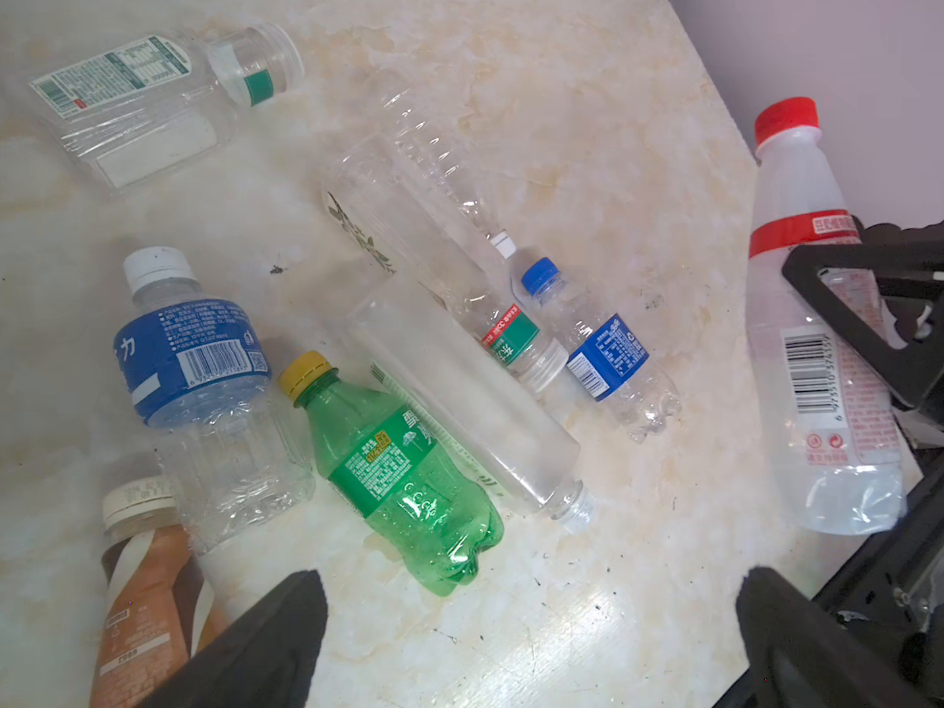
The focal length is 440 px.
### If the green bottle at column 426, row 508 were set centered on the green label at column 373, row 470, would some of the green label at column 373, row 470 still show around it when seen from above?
no

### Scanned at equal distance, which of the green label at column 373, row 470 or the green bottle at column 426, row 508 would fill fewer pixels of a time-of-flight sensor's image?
the green label

